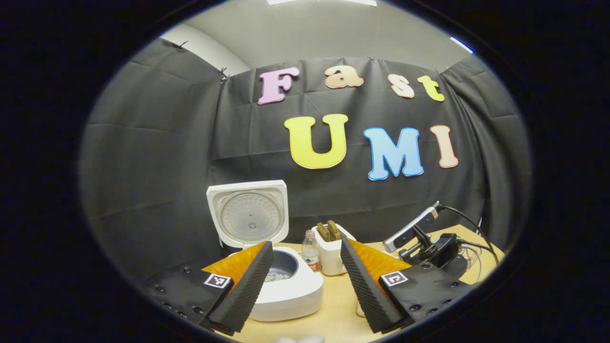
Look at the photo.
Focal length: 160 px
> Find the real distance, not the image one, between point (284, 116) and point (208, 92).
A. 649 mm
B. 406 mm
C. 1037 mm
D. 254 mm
A.
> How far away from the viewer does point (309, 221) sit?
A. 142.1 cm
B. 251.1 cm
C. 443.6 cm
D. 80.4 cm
D.
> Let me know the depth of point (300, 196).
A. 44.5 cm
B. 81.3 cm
B.
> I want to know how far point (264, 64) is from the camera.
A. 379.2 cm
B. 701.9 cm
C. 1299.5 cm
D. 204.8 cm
D.
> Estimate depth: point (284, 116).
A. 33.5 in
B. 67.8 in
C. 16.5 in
A.
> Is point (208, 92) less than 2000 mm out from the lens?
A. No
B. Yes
B.
